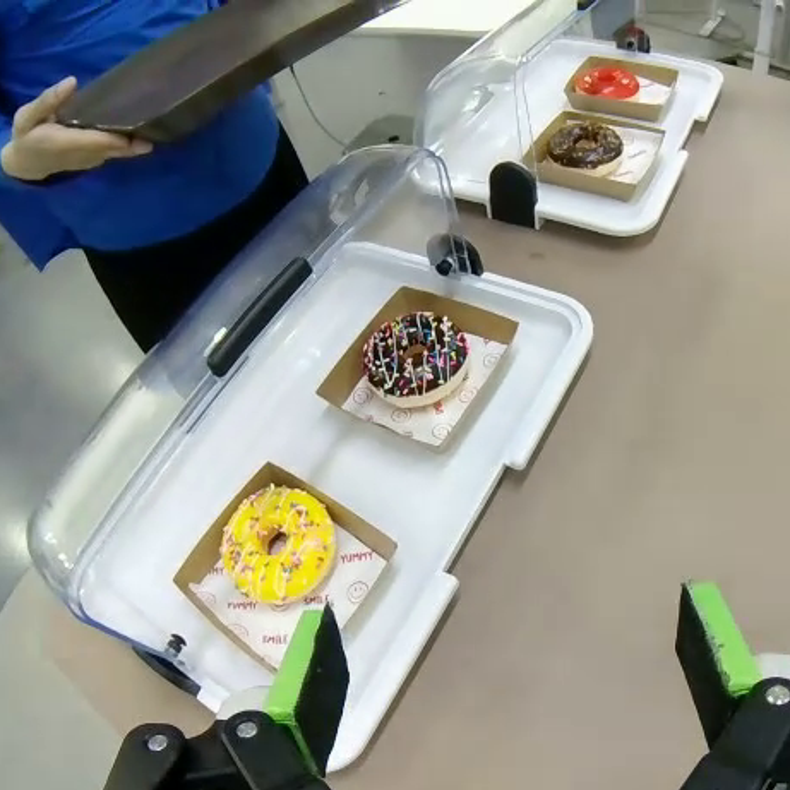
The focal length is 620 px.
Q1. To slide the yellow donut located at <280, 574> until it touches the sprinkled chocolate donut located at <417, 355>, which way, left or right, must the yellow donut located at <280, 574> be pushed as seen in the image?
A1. right

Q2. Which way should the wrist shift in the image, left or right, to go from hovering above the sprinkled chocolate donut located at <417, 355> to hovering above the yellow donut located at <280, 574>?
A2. left

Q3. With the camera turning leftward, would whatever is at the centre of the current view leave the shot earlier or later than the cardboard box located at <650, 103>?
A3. later

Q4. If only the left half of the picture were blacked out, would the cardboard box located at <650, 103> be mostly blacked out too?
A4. no

